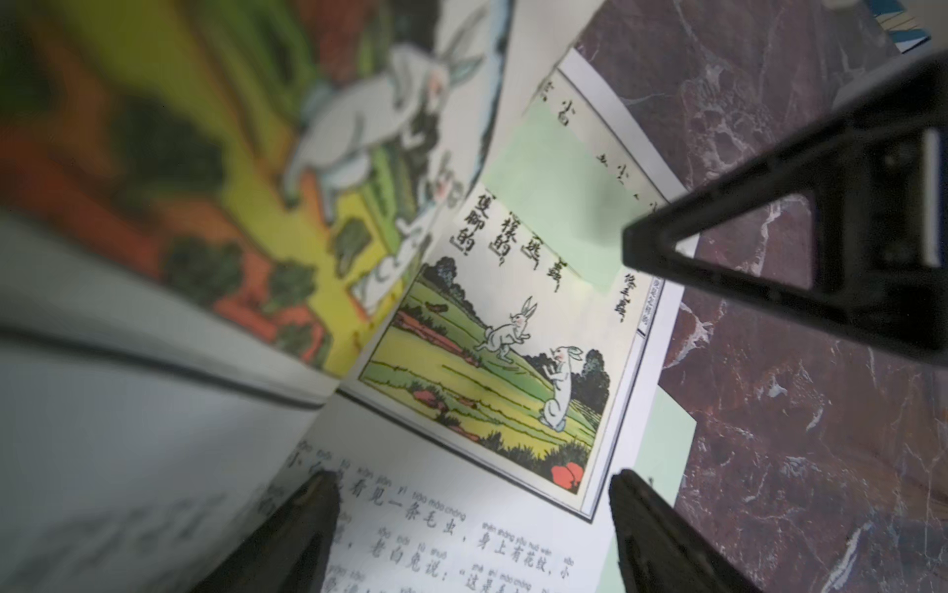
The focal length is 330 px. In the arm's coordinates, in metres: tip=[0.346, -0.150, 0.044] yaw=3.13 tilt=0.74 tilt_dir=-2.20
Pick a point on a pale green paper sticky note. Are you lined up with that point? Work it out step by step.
Pale green paper sticky note: at (548, 180)
Going straight down, the gripper lands at: (439, 454)
Offset right in the picture ≈ 0.049 m
Offset up in the picture ≈ 0.104 m
Picture right, in the arm's axes = (cos(yaw), sin(yaw)) = (cos(3.13), sin(3.13)) = (-1.000, 0.012)
Picture up, in the arm's axes = (-sin(yaw), cos(yaw)) = (-0.012, -1.000)
Move = offset right × picture right + offset up × picture up = 0.049 × (-1.000, 0.012) + 0.104 × (-0.012, -1.000) = (-0.050, -0.103) m
Goal = tip + move = (0.346, -0.150) + (-0.050, -0.103) = (0.296, -0.253) m
Length of the move = √((-0.050)² + (-0.103)²) = 0.114 m
Lined up (within 0.02 m)? 0.114 ≥ 0.02, so no
